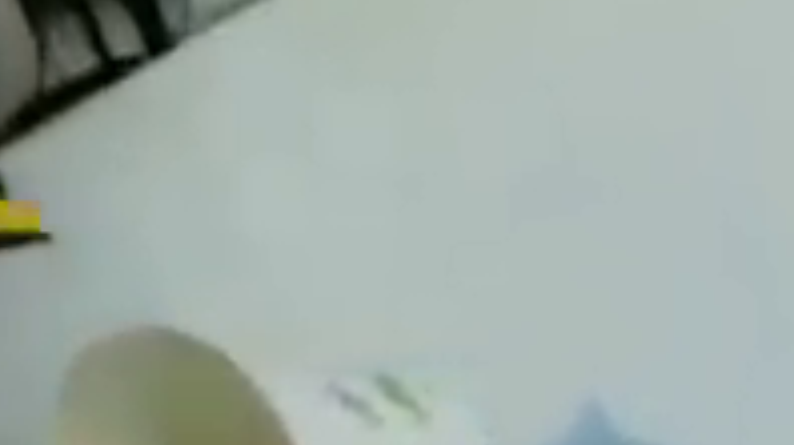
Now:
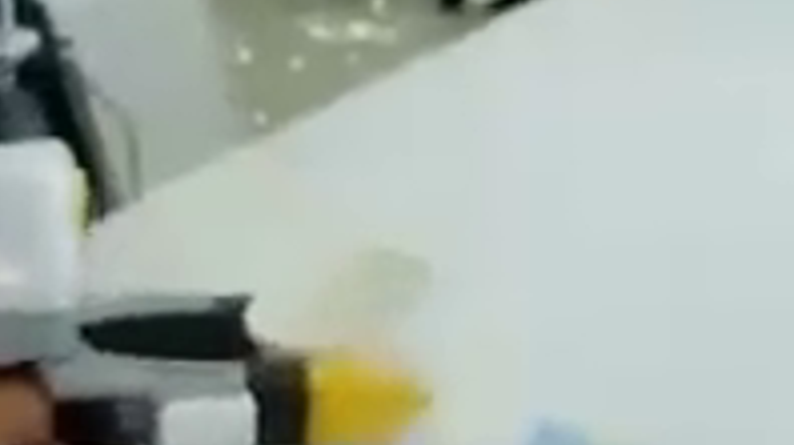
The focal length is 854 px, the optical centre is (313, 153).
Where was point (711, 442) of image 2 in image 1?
[734, 438]
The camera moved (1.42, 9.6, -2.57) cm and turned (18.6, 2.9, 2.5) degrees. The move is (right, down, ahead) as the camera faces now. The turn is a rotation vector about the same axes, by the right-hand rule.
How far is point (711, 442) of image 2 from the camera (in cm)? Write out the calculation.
In image 1: (734, 438)
Lens distortion: too large to triangulate
Depth ≈ 29.8 cm
